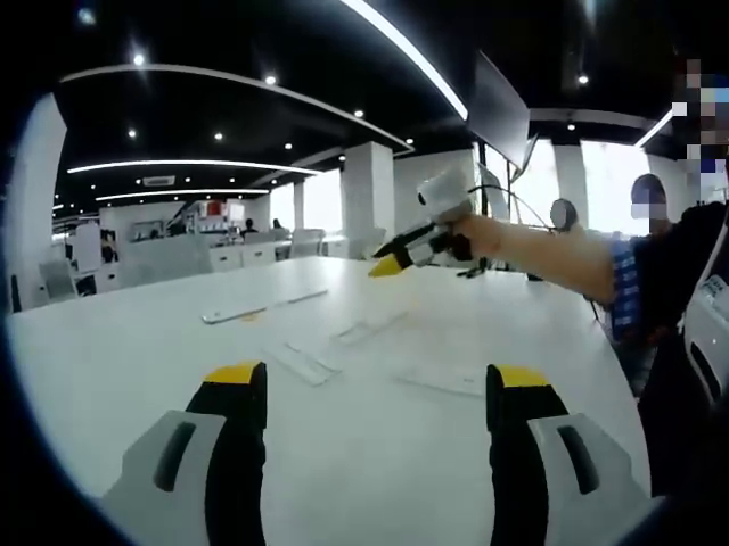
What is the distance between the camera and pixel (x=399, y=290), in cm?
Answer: around 63.1 centimeters
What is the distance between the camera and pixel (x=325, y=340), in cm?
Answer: around 34.4 centimeters
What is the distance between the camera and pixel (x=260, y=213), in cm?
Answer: around 579.6 centimeters
